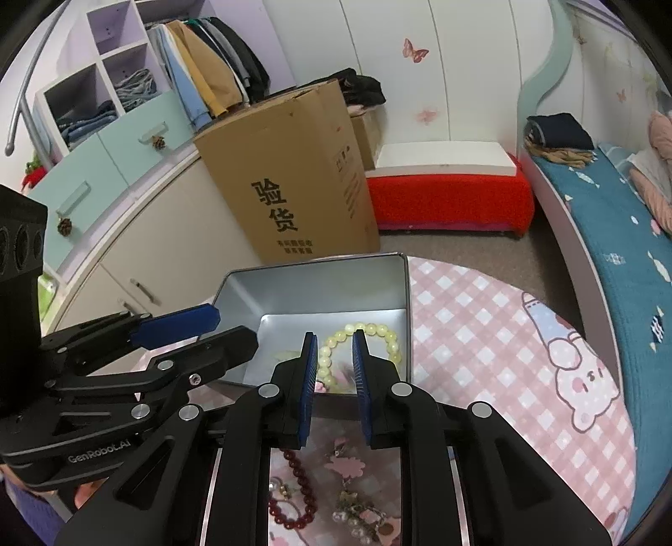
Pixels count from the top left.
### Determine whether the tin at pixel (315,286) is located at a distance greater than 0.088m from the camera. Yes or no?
yes

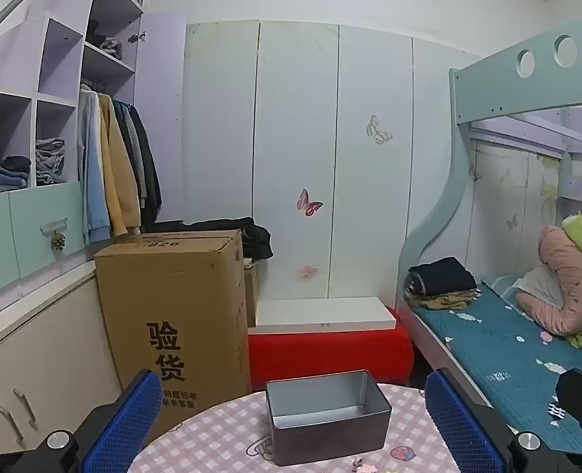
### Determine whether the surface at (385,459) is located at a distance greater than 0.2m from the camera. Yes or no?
yes

